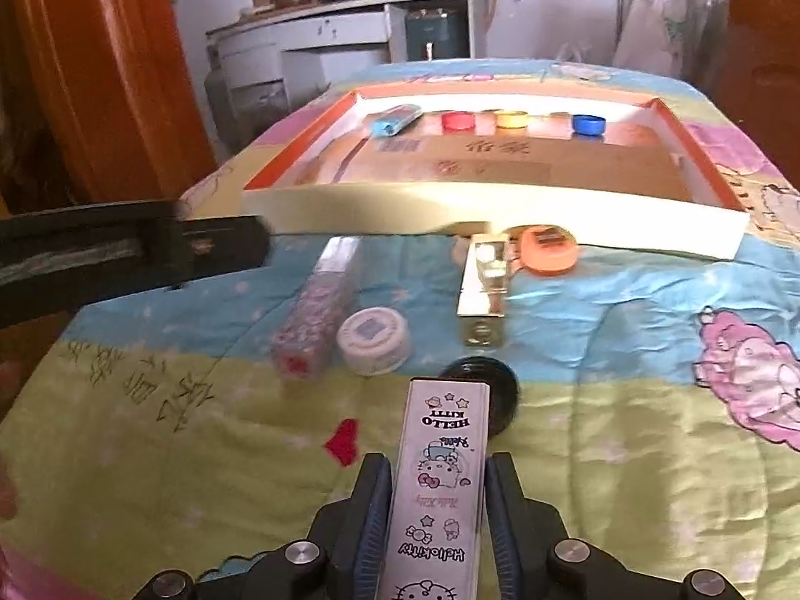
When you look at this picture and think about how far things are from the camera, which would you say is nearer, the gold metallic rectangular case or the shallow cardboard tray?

gold metallic rectangular case

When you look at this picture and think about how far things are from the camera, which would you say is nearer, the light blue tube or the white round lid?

white round lid

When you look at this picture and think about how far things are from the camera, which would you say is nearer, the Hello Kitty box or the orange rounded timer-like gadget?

Hello Kitty box

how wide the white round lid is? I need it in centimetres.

3.0

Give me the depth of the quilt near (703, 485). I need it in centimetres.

13.4

